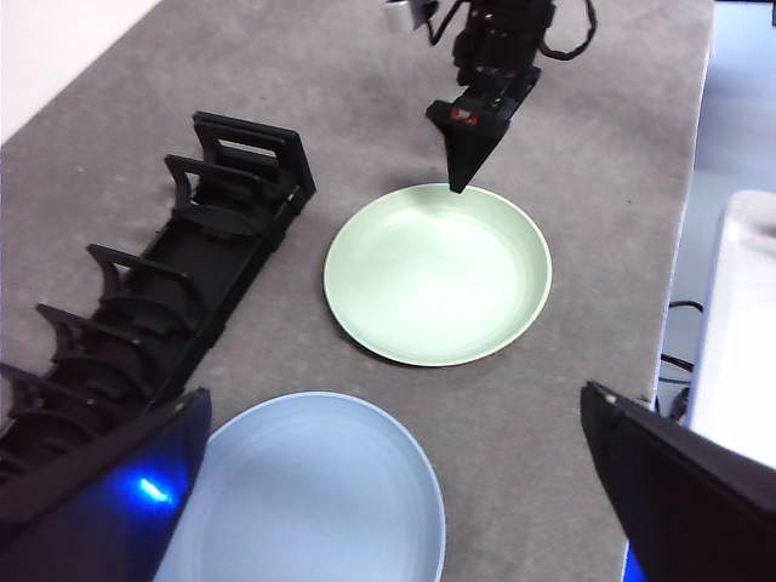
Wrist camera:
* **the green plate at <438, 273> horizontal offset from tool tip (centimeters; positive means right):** 3.8
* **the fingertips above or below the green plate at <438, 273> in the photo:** below
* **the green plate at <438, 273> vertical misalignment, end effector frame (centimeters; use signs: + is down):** 9.1
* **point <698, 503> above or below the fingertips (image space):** below
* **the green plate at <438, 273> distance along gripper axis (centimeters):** 37.1
